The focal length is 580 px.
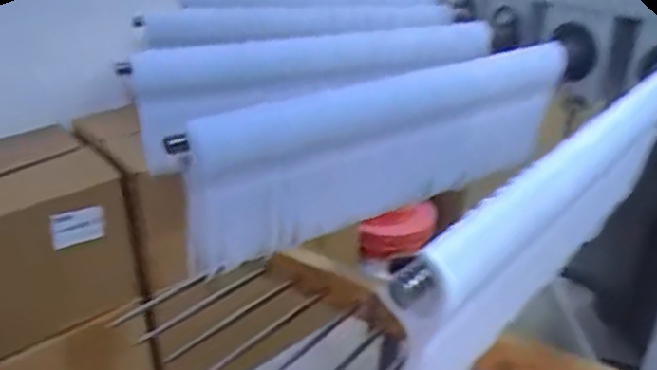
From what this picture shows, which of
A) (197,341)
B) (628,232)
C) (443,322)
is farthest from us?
(197,341)

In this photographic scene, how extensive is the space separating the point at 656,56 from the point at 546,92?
0.054 metres

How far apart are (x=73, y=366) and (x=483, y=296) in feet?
3.423

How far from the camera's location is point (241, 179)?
22.5cm

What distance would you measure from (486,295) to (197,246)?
0.128m

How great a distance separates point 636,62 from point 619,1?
0.034m

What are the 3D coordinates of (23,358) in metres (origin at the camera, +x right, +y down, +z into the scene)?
(-0.535, 0.304, 1.019)

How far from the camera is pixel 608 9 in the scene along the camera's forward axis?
30.3cm

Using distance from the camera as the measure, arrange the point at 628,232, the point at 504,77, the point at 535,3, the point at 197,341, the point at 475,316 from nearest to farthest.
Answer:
the point at 475,316, the point at 504,77, the point at 535,3, the point at 628,232, the point at 197,341

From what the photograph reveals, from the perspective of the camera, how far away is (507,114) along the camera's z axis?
11.95 inches

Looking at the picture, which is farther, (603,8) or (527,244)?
(603,8)

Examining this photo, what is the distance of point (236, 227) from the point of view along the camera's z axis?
0.818 ft

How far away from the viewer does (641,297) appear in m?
0.494

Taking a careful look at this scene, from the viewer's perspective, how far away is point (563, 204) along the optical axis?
0.189 meters

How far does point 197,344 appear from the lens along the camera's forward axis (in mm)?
765

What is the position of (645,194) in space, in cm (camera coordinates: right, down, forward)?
(25.6, 0.7, 47.0)

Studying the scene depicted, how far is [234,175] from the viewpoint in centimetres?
22.0

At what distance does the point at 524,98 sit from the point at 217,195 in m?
0.173

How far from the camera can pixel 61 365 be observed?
1.031m

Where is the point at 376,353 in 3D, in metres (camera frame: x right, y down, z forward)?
(0.038, 0.135, 0.465)

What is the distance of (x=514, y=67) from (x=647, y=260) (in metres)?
0.287

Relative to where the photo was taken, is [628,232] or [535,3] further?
[628,232]

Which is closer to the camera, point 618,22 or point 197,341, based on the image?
point 618,22
